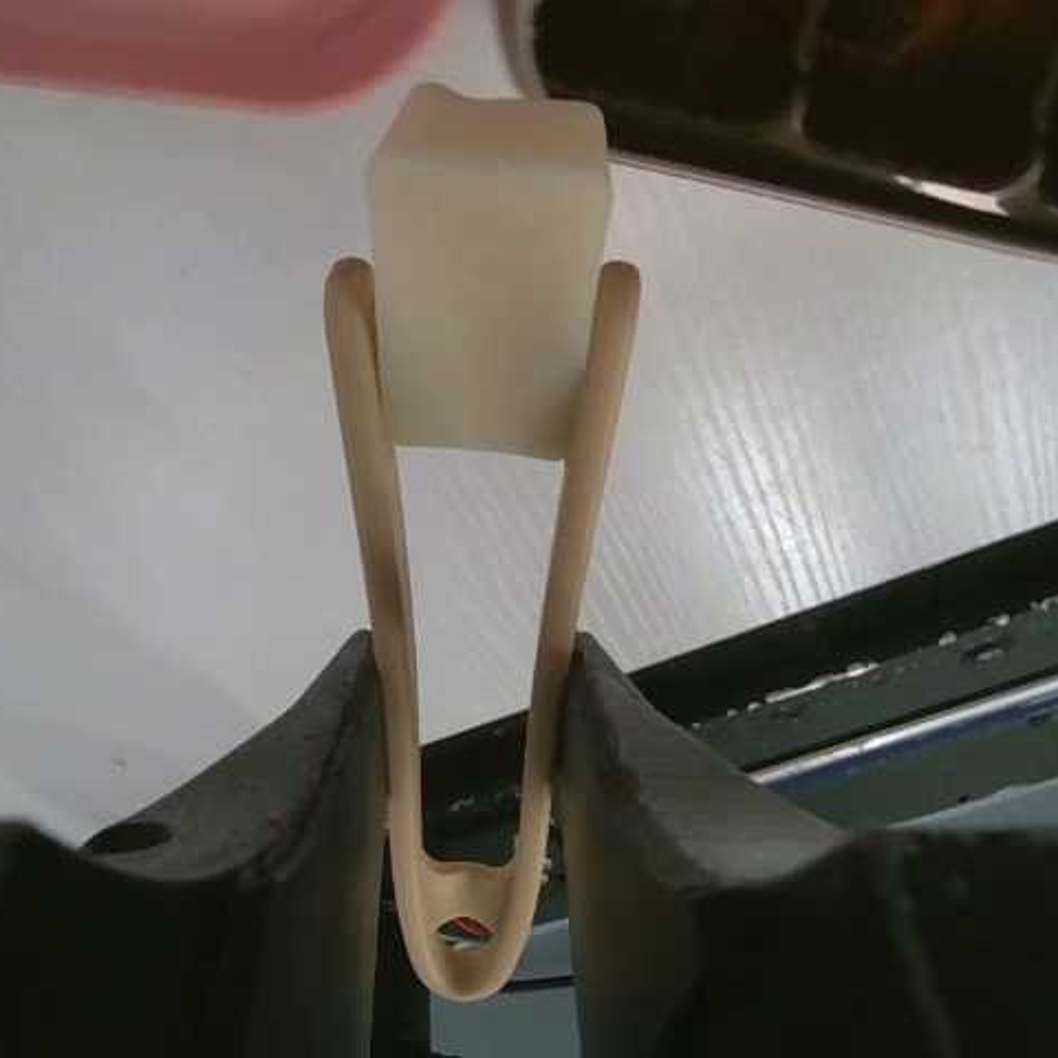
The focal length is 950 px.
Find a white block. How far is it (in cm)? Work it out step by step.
Position in the image: (490, 166)
Edge pixels: (463, 448), (496, 103)
Size in the image = √((496 - 463)² + (448 - 103)²) = 347 px
Real size ≈ 3.5 cm
Depth = focal length · real size / size in the image = 950 · 3.5 / 347 = 9.6 cm
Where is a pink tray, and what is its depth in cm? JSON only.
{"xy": [223, 54], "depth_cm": 17.3}
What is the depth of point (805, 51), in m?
0.142
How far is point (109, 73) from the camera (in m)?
0.169
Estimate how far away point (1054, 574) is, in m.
0.305
